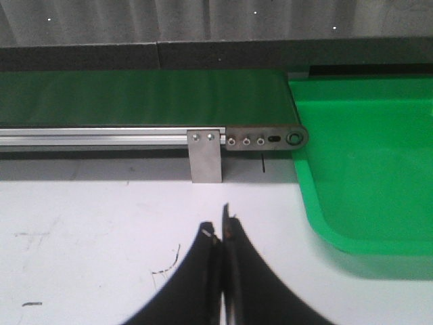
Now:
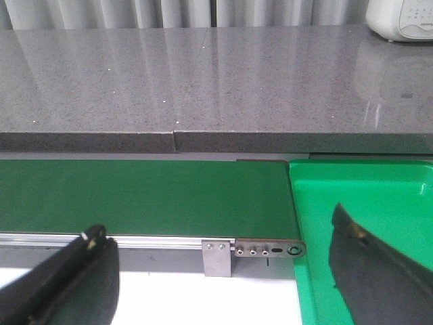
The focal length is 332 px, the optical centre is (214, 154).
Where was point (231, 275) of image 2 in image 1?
[223, 180]
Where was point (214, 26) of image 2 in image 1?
out of view
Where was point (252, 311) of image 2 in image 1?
[247, 211]
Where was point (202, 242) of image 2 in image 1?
[188, 132]
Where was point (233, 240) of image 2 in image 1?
[223, 130]
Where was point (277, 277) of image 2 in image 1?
[274, 181]
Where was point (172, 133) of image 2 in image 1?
[156, 44]
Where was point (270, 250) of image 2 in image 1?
[267, 138]
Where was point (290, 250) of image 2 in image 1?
[290, 139]
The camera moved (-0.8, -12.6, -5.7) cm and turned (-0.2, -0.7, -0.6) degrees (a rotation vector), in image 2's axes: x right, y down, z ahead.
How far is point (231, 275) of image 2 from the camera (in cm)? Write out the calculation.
In image 1: (223, 180)
Lens distortion: small
Corrected for the turn = (223, 180) rotated by (0.2, 0.7, 0.6) degrees = (227, 179)
Shift in y = 179 − 275 = -96 px
Pixels from centre = 179 − 154 = 25 px
Depth = (focal length × move down − pixels from centre × move ahead) / shift = (332 × (-12.6) − 25 × (-5.7)) / (-96) = (-4183.2 − (-142.5)) / (-96) = -4040.7 / (-96) = 42.1 cm
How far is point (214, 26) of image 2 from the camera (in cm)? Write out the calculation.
In image 1: out of view, so can't triangulate
Depth ≈ 108.0 cm
